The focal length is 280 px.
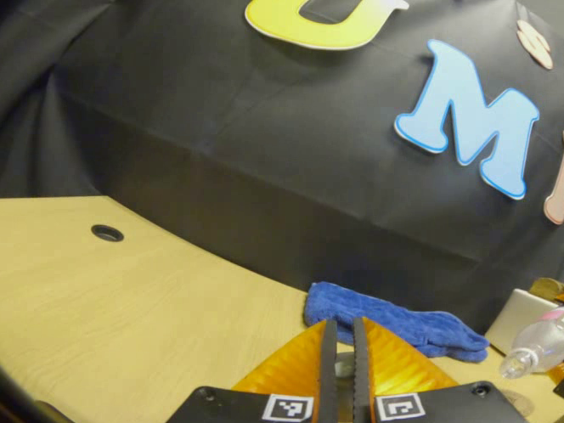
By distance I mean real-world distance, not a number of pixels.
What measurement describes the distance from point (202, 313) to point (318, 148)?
0.37 m

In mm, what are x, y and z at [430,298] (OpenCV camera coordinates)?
(309, 220, 495)

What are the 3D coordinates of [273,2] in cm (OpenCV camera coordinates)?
(-5.7, -53.4, 44.5)

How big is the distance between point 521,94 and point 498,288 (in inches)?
23.10

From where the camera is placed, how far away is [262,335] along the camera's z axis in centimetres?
29.9

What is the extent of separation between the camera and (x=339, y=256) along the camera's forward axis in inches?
19.71

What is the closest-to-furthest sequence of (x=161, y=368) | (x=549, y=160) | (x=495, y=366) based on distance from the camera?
(x=161, y=368) → (x=495, y=366) → (x=549, y=160)

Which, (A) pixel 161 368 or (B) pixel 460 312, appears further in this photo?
(B) pixel 460 312

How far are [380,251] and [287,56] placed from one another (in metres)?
0.48

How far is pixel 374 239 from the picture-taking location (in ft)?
1.61

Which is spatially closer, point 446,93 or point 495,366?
point 495,366

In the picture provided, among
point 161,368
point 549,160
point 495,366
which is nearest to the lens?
point 161,368

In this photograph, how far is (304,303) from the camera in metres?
0.45

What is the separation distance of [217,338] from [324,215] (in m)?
0.32

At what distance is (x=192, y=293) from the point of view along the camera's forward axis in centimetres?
33.8

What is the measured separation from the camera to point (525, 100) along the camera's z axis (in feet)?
1.43

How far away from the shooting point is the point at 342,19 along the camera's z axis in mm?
454

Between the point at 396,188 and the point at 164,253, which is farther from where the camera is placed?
the point at 396,188

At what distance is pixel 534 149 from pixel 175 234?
880 mm

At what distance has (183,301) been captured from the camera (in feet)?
1.01

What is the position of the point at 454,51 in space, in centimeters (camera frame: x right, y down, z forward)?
(39.0, -44.6, 44.6)

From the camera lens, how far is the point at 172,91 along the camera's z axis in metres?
0.48

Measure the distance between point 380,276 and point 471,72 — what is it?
584mm
